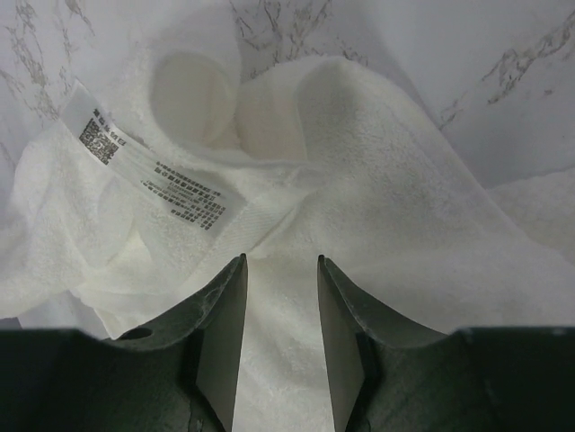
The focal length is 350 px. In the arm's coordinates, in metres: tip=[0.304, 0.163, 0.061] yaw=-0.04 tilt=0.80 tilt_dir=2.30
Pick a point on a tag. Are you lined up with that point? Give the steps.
Tag: pixel (186, 195)
Spot straight below the gripper: (332, 233)
Gap right in the image ≈ -0.041 m
Gap up in the image ≈ 0.027 m
Image right, in the arm's axes = (cos(yaw), sin(yaw)) = (cos(-0.04), sin(-0.04)) = (0.999, -0.040)
Image up, in the arm's axes = (-sin(yaw), cos(yaw)) = (0.040, 0.999)
Move = gap right · image right + gap up · image up = -0.041 · (0.999, -0.040) + 0.027 · (0.040, 0.999) = (-0.040, 0.029) m
Target = tip + move = (0.304, 0.163) + (-0.040, 0.029) = (0.264, 0.192) m
Length of the move = √((-0.040)² + 0.029²) = 0.049 m
Lined up (within 0.02 m)? 0.049 ≥ 0.02, so no
